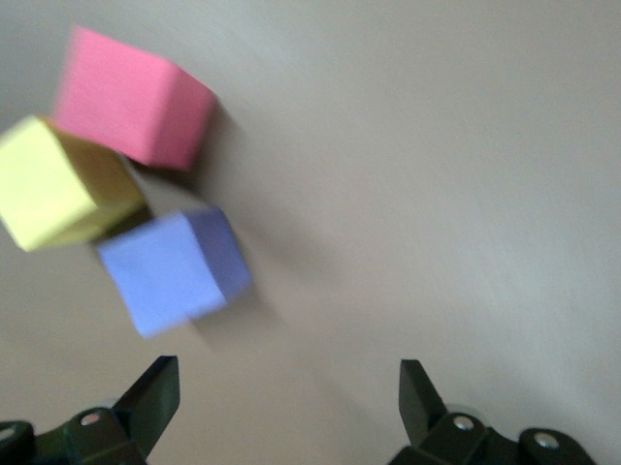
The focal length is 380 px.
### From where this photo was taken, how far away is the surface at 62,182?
0.222 m

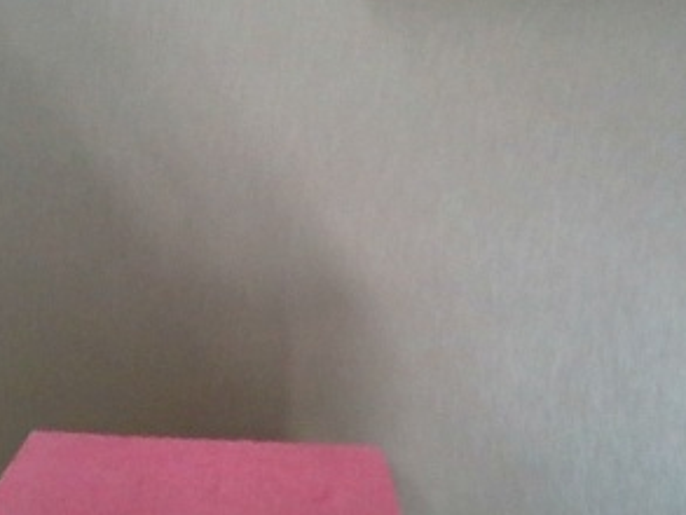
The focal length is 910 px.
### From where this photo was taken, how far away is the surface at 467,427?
0.183 m

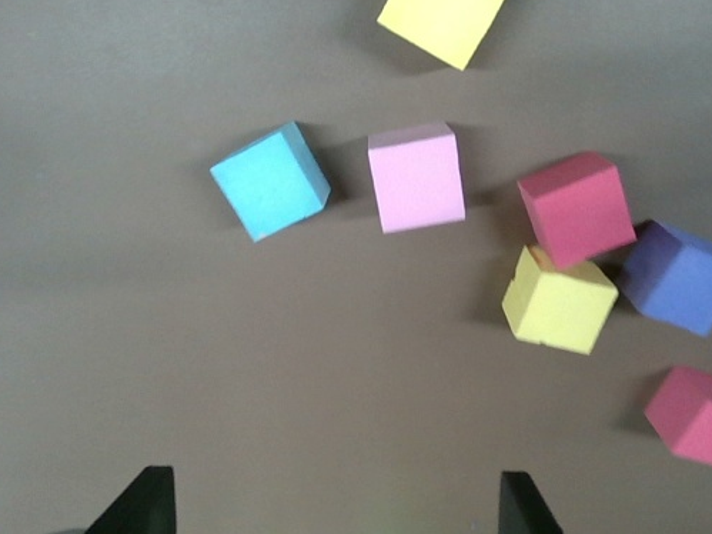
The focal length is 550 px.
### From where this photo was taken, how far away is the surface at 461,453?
0.549 m

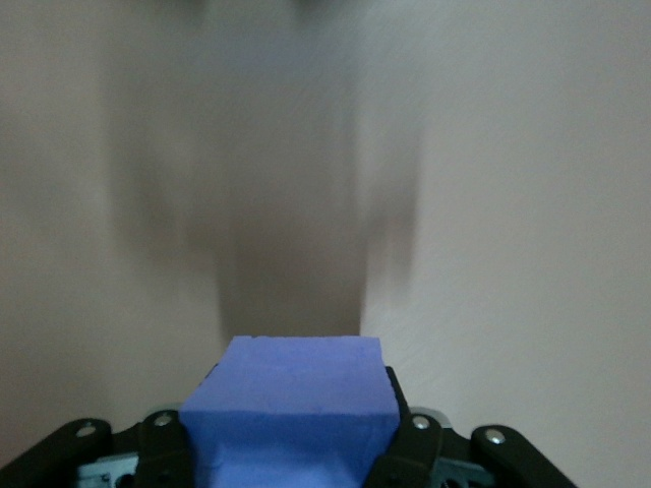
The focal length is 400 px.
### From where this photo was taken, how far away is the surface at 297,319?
0.200 m

